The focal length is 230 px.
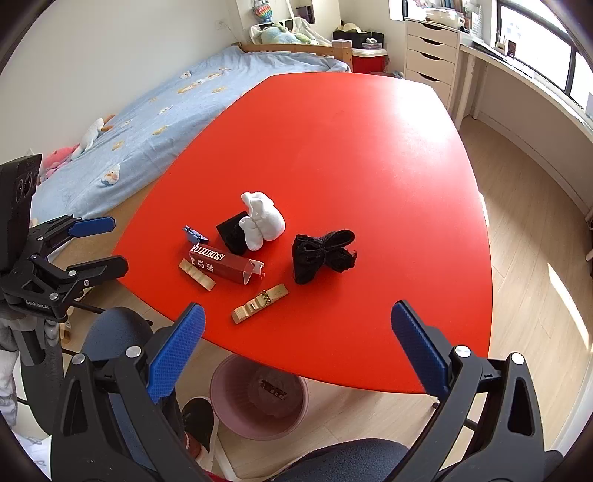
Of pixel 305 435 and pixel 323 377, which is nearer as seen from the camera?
pixel 323 377

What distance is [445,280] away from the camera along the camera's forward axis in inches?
7.64

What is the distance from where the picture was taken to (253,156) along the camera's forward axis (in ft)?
1.14

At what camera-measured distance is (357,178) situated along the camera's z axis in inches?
11.29

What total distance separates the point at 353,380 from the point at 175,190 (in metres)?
0.36

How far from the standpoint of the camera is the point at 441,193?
0.25m

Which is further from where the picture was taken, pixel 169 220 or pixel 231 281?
pixel 169 220

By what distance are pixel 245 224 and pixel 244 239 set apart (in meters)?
0.02

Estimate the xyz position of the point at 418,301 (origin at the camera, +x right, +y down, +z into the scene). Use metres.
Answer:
(0.116, 0.058, 0.189)

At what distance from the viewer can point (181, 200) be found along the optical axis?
1.042 feet

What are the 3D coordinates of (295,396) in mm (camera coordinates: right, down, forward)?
(-1, 424, 515)

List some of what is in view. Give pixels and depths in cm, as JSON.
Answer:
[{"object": "small black box", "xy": [232, 232], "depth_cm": 24.1}, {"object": "torn red carton", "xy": [222, 261], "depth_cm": 22.8}, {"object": "blue notched block", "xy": [195, 234], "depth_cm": 25.1}, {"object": "blue cover", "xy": [156, 111], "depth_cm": 86.6}, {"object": "red table", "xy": [371, 156], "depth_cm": 30.8}, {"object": "pink bin", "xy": [259, 400], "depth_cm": 51.6}]

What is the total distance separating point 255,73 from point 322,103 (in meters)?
0.70

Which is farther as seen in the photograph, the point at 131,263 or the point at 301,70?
the point at 301,70

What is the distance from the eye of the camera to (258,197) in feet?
0.79

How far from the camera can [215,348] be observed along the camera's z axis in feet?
2.10

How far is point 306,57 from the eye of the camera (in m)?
0.80

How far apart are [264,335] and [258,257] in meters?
0.09
